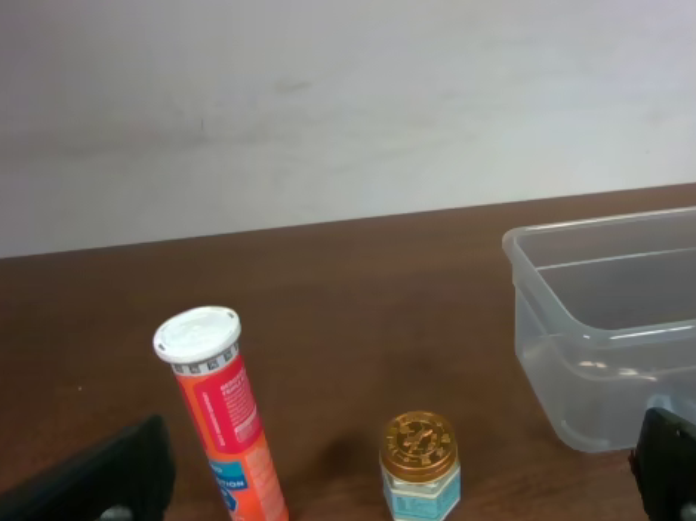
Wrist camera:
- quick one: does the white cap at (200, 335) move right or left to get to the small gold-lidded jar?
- Right
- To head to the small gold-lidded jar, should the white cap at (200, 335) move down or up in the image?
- Down
